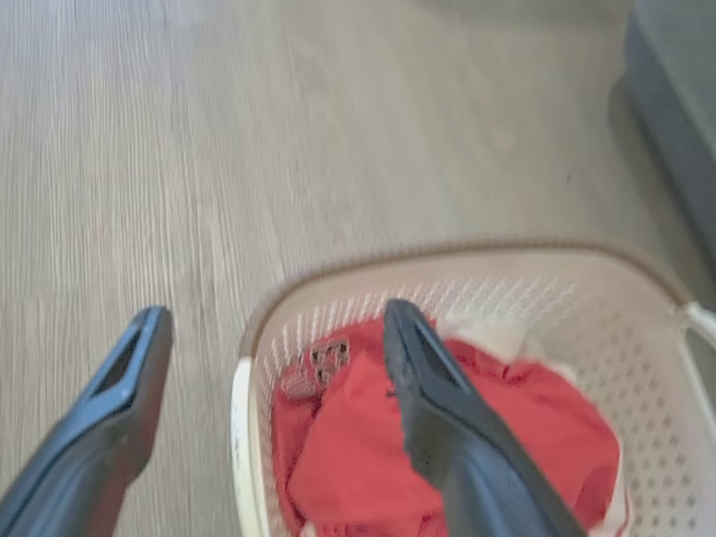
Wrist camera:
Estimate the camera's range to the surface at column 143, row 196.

About 51.3 cm

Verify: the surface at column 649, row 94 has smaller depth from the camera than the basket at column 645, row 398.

No

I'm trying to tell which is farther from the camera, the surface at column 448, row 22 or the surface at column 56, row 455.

The surface at column 448, row 22

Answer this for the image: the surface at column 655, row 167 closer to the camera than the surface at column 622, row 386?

No

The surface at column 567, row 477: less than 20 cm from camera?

No

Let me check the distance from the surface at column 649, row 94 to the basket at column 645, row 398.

About 29.6 cm

